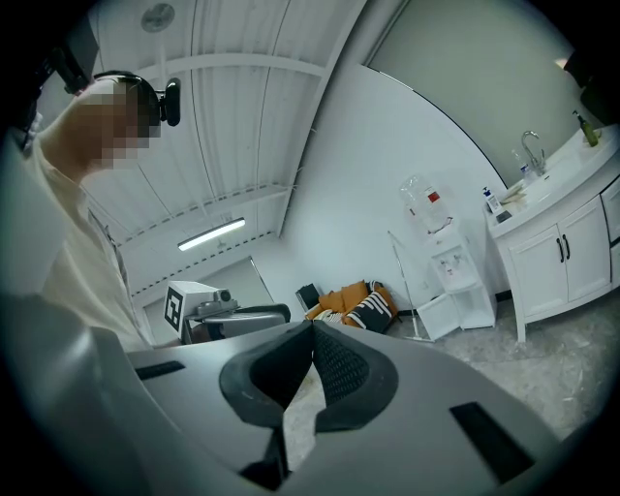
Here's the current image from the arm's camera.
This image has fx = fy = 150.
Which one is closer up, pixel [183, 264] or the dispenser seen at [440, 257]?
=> the dispenser seen at [440, 257]
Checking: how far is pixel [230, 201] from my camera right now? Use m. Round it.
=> 2.15 m
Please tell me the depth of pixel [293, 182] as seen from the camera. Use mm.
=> 2451 mm
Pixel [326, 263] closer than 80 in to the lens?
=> no
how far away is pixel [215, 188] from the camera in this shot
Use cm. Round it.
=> 184 cm
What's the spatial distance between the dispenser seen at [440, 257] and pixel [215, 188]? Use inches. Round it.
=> 108 in
